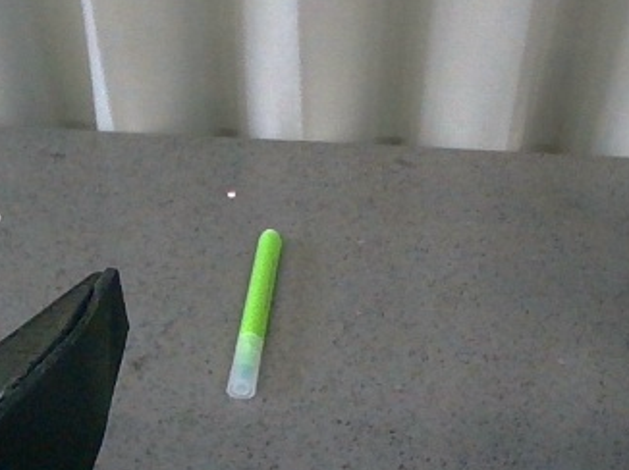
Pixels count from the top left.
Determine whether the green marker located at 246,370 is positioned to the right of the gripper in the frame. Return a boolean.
false

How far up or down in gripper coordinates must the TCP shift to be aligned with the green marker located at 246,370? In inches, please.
The up/down offset of the green marker located at 246,370 from the tool axis, in the gripper frame, is 10.3 in down.

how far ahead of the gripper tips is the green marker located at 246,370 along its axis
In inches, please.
The approach depth from the fingertips to the green marker located at 246,370 is about 9.3 in.

